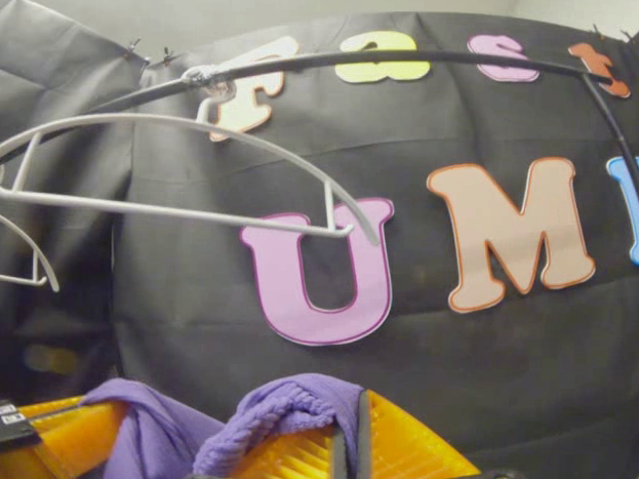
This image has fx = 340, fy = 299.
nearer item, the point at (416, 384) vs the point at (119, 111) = the point at (119, 111)
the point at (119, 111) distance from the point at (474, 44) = 90.1 centimeters
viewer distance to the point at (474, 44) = 70.6 centimeters
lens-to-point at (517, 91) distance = 62.5 centimeters
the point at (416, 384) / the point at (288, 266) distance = 34.2 centimeters
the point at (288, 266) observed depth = 61.5 centimeters
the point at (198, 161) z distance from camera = 71.3 centimeters
